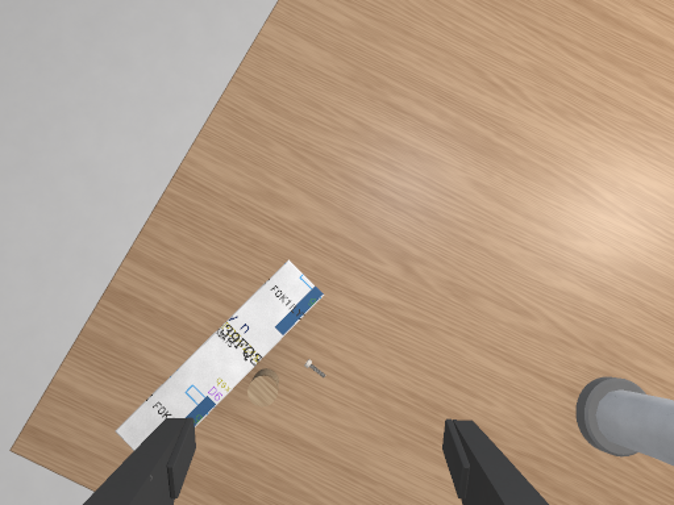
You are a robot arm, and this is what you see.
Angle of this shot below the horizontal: 79°
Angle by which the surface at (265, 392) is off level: 0°
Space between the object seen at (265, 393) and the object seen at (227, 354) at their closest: 1.0 cm
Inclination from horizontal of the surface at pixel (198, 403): 0°
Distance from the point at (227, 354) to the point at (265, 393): 14.5 cm
